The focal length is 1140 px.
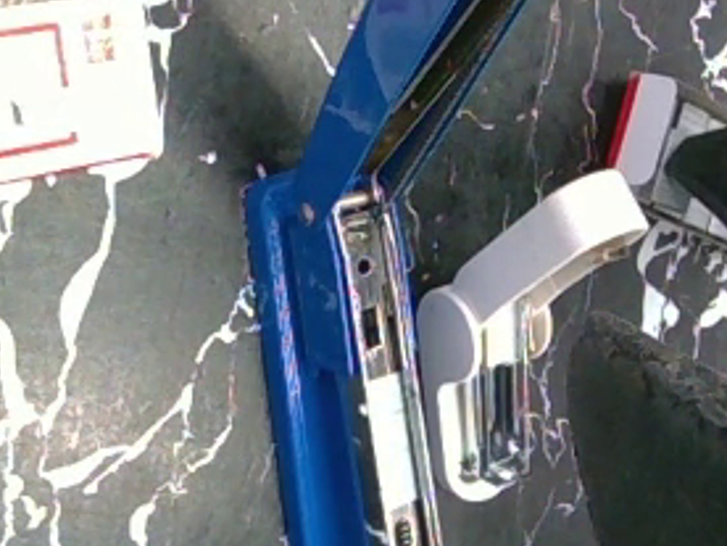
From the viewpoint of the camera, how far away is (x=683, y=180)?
1.106ft

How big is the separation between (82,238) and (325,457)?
0.280ft

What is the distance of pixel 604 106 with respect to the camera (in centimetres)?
35.2

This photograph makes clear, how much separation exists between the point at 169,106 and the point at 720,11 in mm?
197

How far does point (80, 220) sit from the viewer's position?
0.263m

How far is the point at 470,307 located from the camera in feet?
0.998

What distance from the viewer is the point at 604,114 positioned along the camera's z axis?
1.157ft

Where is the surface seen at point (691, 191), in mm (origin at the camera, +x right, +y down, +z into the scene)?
(93, -24, 335)

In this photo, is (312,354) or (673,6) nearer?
(312,354)

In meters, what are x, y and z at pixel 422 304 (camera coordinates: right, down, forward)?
(0.015, 0.008, 0.317)

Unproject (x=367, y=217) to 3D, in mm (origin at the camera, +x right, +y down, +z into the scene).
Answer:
(0, -14, 275)

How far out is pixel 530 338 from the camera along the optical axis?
1.045ft

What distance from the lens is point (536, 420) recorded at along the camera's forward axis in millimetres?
355

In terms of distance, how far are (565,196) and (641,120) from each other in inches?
3.93

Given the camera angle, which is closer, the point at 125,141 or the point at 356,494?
the point at 125,141

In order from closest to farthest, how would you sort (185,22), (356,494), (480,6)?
(480,6) < (185,22) < (356,494)

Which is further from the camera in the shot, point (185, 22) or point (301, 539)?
point (301, 539)

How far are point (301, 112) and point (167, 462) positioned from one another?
95 millimetres

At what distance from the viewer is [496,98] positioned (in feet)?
1.078

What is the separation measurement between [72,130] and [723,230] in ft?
0.727

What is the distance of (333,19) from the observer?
29.4cm

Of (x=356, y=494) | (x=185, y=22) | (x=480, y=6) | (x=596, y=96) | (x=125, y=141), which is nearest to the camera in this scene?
(x=480, y=6)

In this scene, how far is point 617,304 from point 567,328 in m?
0.022
